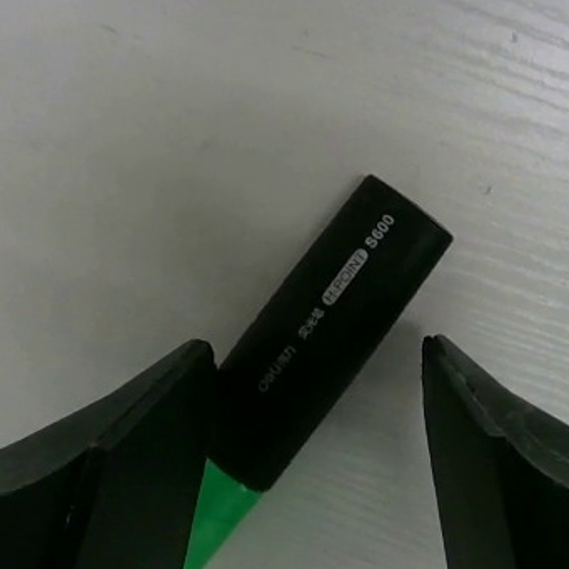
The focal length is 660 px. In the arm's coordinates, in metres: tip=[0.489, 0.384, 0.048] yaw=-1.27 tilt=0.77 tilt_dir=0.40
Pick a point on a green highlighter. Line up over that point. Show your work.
Green highlighter: at (334, 307)
Spot straight below the gripper: (317, 352)
Gap right in the picture ≈ 0.005 m
Gap up in the picture ≈ 0.011 m
Picture right, in the arm's axes = (cos(yaw), sin(yaw)) = (cos(-1.27), sin(-1.27)) = (0.296, -0.955)
Picture up, in the arm's axes = (-sin(yaw), cos(yaw)) = (0.955, 0.296)
Move = gap right × picture right + gap up × picture up = 0.005 × (0.296, -0.955) + 0.011 × (0.955, 0.296) = (0.012, -0.002) m
Goal = tip + move = (0.489, 0.384) + (0.012, -0.002) = (0.501, 0.382) m
Distance to move = √(0.012² + (-0.002)²) = 0.012 m
Lined up before the move (within 0.02 m)? 0.012 < 0.02, so yes
